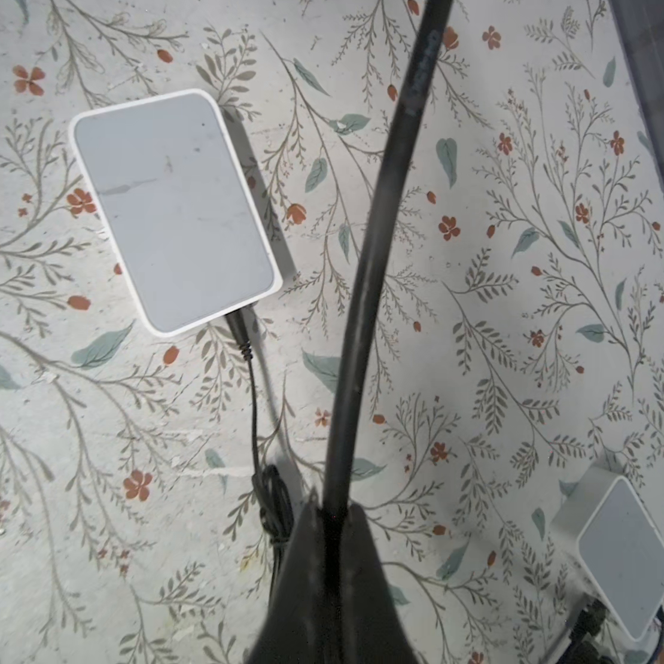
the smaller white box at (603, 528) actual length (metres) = 0.109
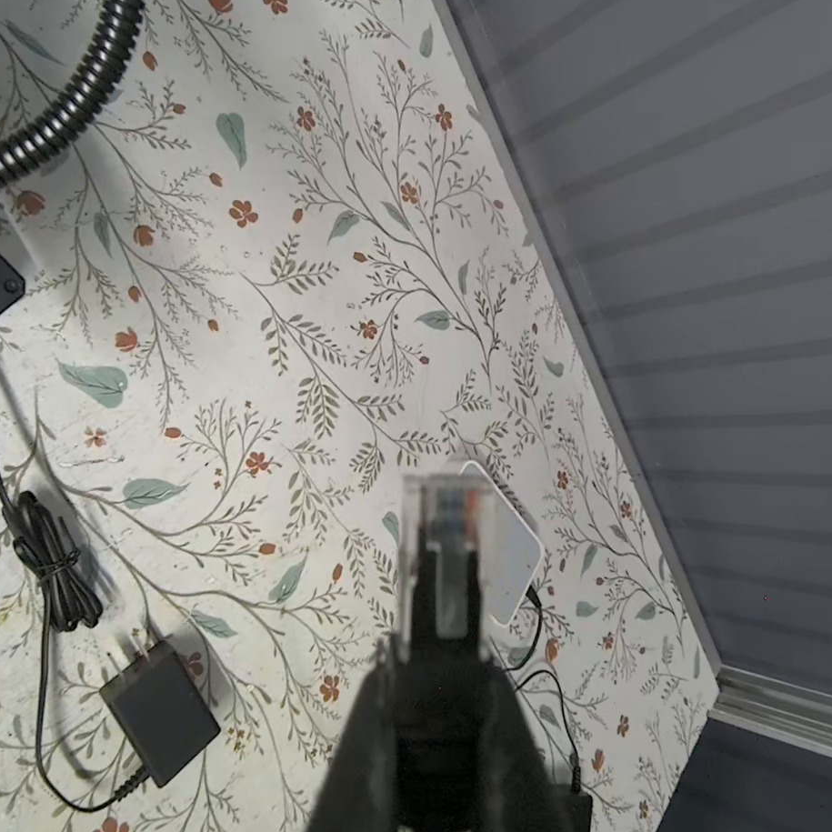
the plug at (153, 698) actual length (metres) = 0.054
